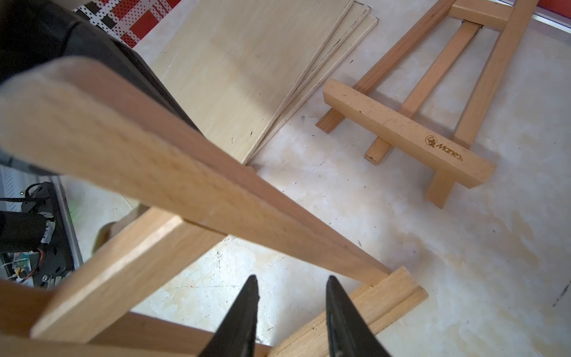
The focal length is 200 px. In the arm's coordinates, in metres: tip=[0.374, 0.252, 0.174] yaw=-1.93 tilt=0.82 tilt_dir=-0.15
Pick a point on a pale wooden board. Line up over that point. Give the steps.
Pale wooden board: at (365, 26)
Where the gripper would land: (317, 265)
Error right in the picture ≈ 0.091 m
Error up in the picture ≈ 0.327 m
Picture right, in the arm's axes = (cos(yaw), sin(yaw)) = (cos(-1.93), sin(-1.93)) = (-0.352, -0.936)
Picture up, in the arm's axes = (-sin(yaw), cos(yaw)) = (0.936, -0.352)
Move = error right * picture right + error up * picture up = 0.091 * (-0.352, -0.936) + 0.327 * (0.936, -0.352) = (0.274, -0.200) m
Goal = tip + move = (0.374, 0.252) + (0.274, -0.200) = (0.648, 0.052) m
Distance to move = sqrt(0.274^2 + (-0.200)^2) = 0.339 m
Lined up already (within 0.02 m)? 0.339 >= 0.02, so no
